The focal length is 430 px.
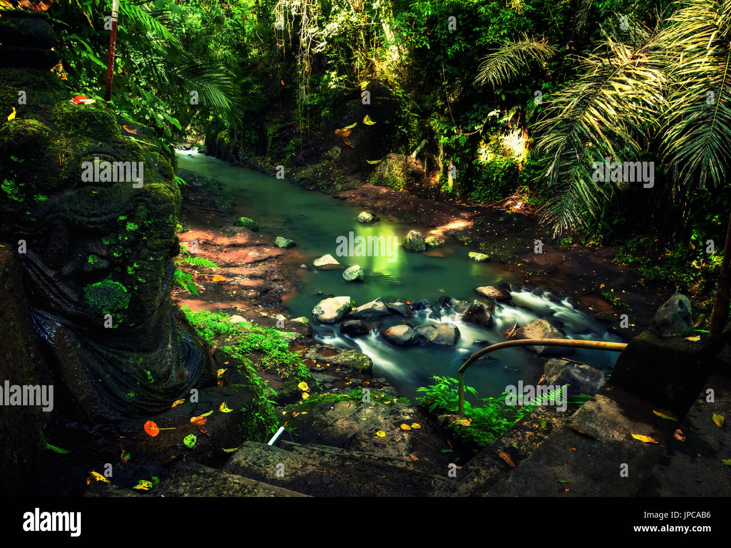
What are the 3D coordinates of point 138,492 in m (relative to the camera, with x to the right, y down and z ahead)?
(-1.14, 1.10, 2.18)

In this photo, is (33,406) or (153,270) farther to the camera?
(153,270)

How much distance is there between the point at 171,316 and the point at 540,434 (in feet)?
9.67

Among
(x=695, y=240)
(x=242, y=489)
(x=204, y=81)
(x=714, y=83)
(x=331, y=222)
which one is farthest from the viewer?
(x=331, y=222)

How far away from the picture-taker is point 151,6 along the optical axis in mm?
5244

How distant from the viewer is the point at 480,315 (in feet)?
26.8

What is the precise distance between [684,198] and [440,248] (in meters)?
5.32

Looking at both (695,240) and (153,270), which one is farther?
(695,240)

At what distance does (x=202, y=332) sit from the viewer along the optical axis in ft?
18.1

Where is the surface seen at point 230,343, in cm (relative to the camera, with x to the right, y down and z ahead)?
(-183, 95, 590)

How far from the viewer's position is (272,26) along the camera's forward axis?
52.9 ft

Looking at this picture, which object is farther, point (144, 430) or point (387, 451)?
point (387, 451)

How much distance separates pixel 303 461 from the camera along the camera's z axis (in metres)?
2.87

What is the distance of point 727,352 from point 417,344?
492cm

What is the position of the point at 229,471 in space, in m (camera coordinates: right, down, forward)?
(-0.85, 1.24, 2.72)

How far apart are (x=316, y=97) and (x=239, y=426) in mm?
17035

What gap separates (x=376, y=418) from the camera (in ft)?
14.2

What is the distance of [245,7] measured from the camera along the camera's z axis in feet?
57.8

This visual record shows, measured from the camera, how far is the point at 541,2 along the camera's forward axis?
1097cm

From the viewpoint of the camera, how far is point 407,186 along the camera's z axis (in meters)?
15.4

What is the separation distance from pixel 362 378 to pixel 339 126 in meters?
14.0

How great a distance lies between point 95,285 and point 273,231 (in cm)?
1004

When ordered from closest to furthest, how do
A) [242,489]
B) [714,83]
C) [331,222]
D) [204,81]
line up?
1. [242,489]
2. [714,83]
3. [204,81]
4. [331,222]
